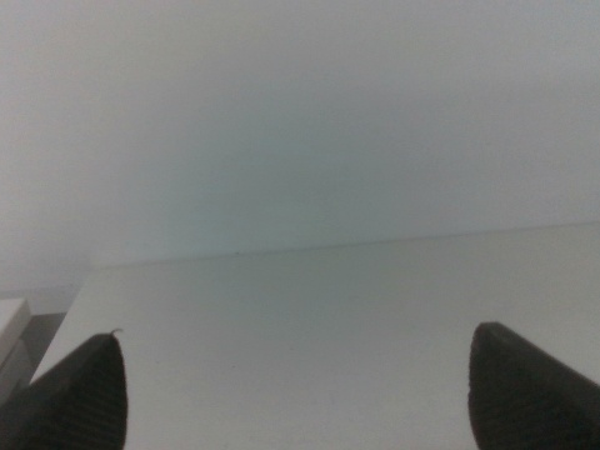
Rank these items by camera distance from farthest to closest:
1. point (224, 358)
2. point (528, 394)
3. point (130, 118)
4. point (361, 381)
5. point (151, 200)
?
point (151, 200) > point (130, 118) > point (224, 358) > point (361, 381) > point (528, 394)

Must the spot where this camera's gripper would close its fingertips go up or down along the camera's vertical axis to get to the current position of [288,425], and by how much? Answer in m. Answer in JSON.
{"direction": "down", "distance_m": 0.114}

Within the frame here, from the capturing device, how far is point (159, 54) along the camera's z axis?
0.562 meters

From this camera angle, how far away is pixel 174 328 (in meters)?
0.528

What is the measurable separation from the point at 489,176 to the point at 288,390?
1.146 ft

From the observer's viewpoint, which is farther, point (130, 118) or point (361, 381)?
point (130, 118)

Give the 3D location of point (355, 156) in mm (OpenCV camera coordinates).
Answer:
(60, -74, 617)

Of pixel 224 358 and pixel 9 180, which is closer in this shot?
pixel 224 358

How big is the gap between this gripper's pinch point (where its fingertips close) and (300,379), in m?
0.343

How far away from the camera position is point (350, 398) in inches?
16.76

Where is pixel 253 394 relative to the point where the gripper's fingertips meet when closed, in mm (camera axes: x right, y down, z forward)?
(-37, 102, 317)

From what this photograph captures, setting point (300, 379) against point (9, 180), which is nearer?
point (300, 379)

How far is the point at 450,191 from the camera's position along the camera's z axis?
64.3 centimetres

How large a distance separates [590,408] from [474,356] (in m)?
0.034

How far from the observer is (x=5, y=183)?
60.5 centimetres

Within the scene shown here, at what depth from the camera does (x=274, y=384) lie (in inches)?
17.52

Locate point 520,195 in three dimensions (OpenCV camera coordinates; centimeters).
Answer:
(25.0, -3.3, 65.1)

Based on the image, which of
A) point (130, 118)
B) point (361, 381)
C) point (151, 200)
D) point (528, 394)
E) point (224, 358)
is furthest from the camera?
point (151, 200)

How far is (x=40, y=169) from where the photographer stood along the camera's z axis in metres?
0.601

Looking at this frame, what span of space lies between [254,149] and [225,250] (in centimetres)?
12.6

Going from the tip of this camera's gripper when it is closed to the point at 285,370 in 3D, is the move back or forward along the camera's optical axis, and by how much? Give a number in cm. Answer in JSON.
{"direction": "forward", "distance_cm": 34.1}

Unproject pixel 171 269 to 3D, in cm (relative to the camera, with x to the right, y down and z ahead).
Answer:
(-14.5, 5.0, 63.8)

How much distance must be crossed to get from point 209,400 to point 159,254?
0.258m

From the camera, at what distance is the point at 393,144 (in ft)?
2.018

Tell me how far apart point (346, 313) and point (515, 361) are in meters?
0.435

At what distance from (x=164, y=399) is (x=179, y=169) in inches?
10.34

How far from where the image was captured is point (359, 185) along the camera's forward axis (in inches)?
24.84
